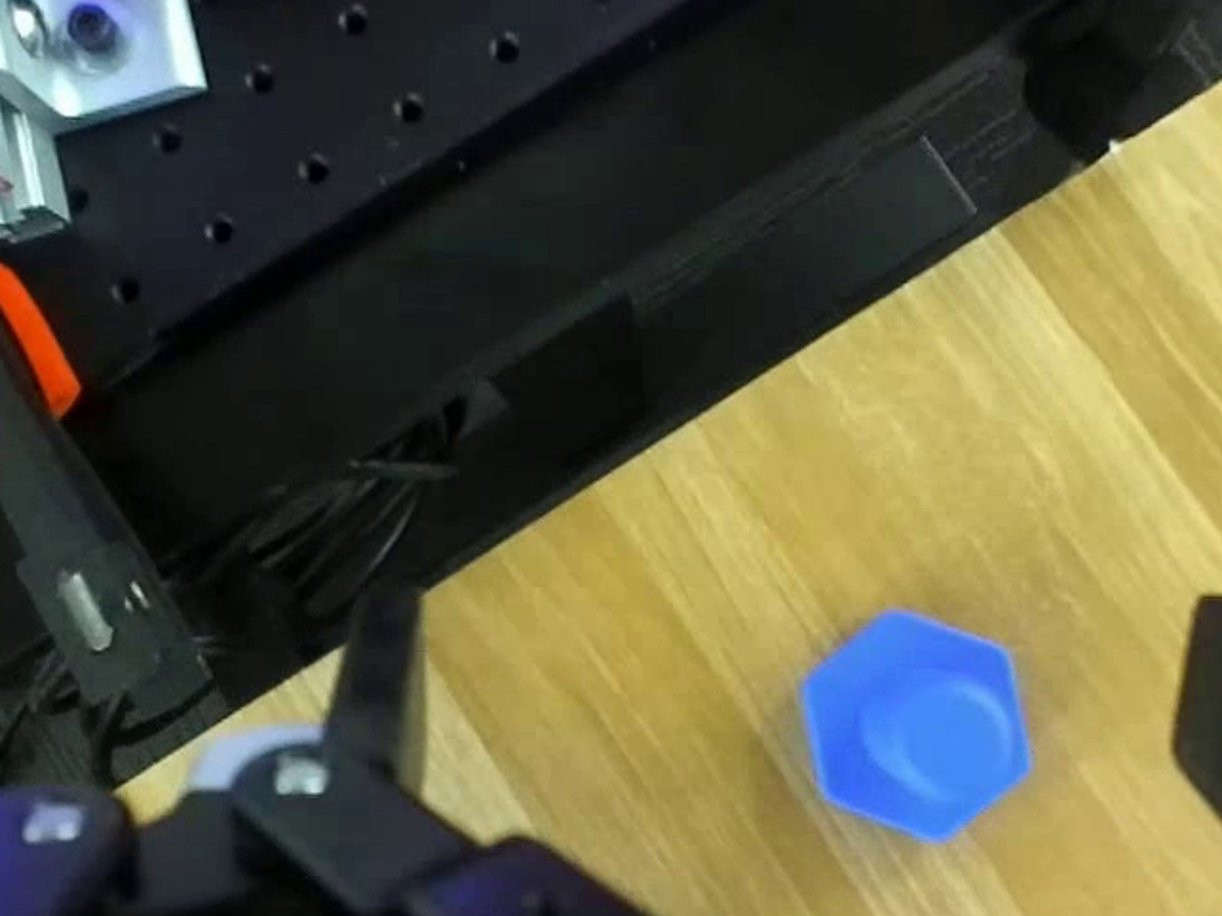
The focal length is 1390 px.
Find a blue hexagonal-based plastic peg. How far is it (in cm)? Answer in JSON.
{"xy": [909, 696], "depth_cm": 28.6}
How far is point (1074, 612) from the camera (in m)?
0.312
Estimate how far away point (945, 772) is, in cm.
27.7
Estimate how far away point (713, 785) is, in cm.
31.8
